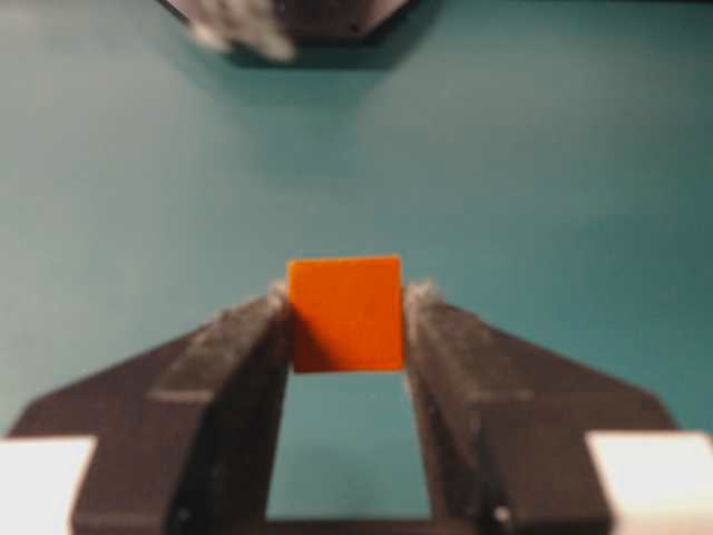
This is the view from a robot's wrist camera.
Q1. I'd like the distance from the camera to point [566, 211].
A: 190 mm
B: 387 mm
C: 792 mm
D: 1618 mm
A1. B: 387 mm

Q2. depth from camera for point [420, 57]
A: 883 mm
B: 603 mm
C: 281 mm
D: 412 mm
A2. D: 412 mm

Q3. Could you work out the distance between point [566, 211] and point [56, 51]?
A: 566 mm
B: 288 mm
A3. B: 288 mm

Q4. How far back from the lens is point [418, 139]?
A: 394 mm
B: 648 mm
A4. A: 394 mm

